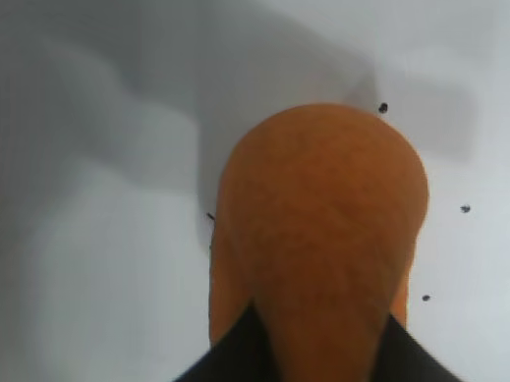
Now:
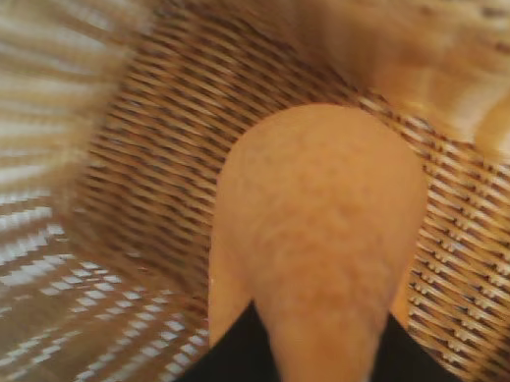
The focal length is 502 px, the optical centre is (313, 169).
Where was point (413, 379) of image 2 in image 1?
on the gripper
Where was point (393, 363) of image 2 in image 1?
on the gripper
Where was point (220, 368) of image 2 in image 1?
on the gripper
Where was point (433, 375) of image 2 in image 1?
on the gripper
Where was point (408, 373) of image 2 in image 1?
on the gripper
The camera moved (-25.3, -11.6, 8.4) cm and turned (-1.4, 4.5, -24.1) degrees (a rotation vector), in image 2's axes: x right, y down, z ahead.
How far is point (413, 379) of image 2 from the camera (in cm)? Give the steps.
Match in image 1: it moves with the camera, so can't triangulate
Estimated depth ~ 7.3 cm
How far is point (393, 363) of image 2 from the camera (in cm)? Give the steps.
Match in image 1: it moves with the camera, so can't triangulate
Estimated depth ~ 7.7 cm
